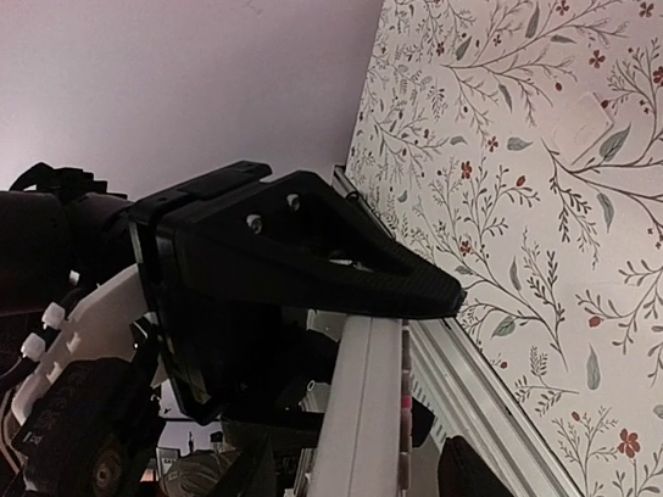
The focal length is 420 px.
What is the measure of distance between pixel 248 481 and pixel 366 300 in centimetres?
5.7

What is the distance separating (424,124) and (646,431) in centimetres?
39.7

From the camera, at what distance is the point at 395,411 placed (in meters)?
0.089

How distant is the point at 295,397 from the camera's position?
0.168 meters

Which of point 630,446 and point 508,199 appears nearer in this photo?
point 630,446

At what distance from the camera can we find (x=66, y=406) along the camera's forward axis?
87 millimetres

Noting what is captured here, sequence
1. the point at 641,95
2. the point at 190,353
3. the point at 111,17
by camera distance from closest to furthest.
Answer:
the point at 190,353, the point at 641,95, the point at 111,17

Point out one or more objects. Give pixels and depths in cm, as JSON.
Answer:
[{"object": "remote", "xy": [361, 442], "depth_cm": 8.2}, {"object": "small flat white cover plate", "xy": [586, 124], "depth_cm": 24.5}]

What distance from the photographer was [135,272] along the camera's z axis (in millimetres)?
141

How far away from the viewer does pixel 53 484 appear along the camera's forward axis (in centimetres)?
7.0

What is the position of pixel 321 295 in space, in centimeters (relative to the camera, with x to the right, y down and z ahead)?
(-0.3, 1.3, 11.4)

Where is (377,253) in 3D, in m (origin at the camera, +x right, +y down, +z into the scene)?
(0.015, 0.002, 0.132)

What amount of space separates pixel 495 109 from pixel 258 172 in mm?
278

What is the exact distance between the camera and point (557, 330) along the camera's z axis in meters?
0.270

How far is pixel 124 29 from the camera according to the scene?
57.1 cm

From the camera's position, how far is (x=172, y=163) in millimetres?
718

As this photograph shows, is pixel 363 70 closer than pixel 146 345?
No

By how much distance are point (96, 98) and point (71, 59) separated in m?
0.087
